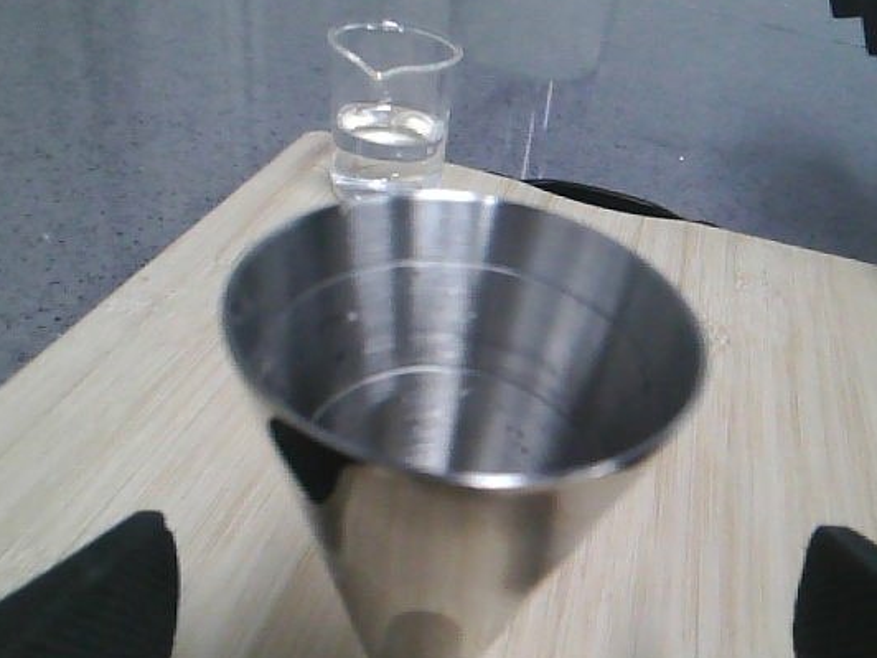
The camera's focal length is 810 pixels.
How far the fingers are from the jigger?
1.3 inches.
